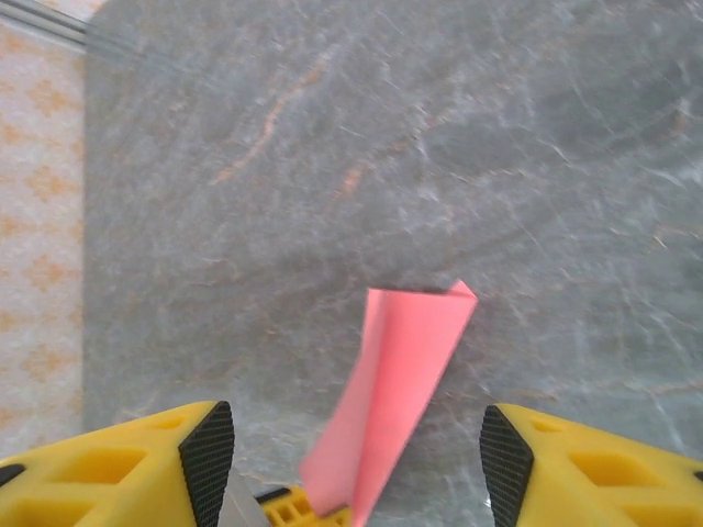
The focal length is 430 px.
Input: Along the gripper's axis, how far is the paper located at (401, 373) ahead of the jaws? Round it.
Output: 15 cm
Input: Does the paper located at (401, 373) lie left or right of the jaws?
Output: right
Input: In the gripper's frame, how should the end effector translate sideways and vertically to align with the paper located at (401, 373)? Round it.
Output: right by 3 cm, down by 12 cm
